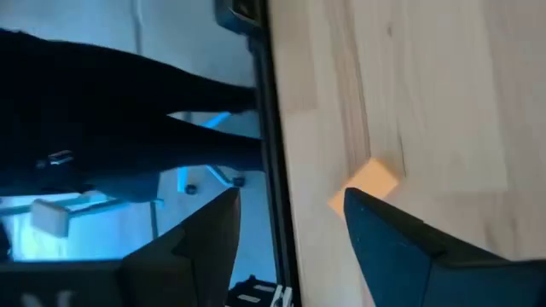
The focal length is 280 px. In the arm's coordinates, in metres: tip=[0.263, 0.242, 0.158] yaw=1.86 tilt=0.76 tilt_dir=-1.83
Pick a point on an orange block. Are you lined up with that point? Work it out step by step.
Orange block: pixel (374, 179)
Spot straight below the gripper: (407, 174)
Error right in the image ≈ -0.023 m
Error up in the image ≈ -0.005 m
Image right, in the arm's axes = (cos(yaw), sin(yaw)) = (cos(1.86), sin(1.86)) = (-0.285, 0.958)
Image up, in the arm's axes = (-sin(yaw), cos(yaw)) = (-0.958, -0.285)
Move = error right × image right + error up × image up = -0.023 × (-0.285, 0.958) + (-0.005) × (-0.958, -0.285) = (0.011, -0.021) m
Target = tip + move = (0.263, 0.242) + (0.011, -0.021) = (0.274, 0.221) m
Distance to move = √(0.011² + (-0.021)²) = 0.024 m
Lined up (within 0.02 m)? 0.024 ≥ 0.02, so no
